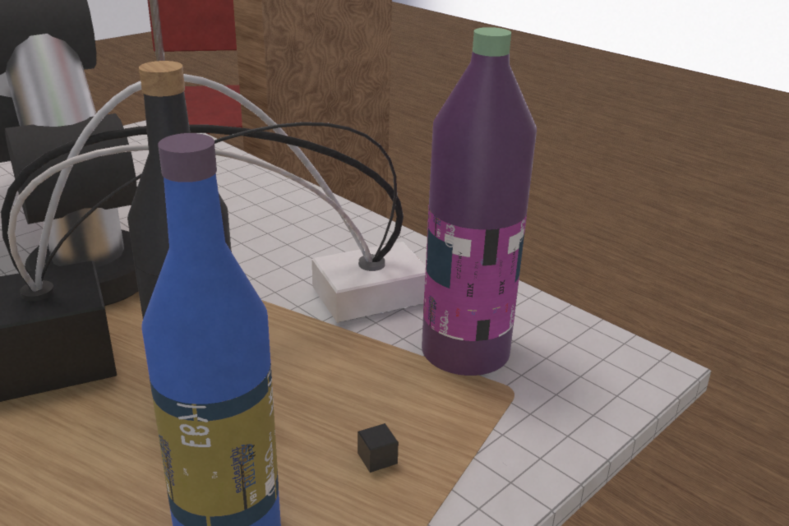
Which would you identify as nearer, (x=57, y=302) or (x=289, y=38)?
(x=57, y=302)

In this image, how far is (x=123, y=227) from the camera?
1.004 m

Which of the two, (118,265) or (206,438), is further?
(118,265)

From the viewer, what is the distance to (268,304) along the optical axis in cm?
85.1

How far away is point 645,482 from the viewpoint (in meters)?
1.798

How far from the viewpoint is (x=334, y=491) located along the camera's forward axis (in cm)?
61.7

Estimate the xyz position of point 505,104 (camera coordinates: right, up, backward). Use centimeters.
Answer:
(9.0, 12.8, -63.9)

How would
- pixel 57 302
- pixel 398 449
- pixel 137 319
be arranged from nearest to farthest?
pixel 398 449 < pixel 57 302 < pixel 137 319

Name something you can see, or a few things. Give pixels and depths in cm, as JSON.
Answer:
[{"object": "block", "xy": [377, 447], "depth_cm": 62.6}]

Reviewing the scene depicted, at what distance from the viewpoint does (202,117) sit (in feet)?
8.202

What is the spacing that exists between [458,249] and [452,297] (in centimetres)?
4.9

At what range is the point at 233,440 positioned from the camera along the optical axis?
1.620ft

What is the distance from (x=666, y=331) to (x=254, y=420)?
204.6 centimetres

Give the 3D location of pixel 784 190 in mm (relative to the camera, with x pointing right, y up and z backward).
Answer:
(1613, 301, -3277)

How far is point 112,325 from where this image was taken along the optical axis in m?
0.809

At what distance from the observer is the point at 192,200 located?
0.435 metres

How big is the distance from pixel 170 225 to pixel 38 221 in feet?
1.372

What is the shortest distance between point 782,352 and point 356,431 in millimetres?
1952
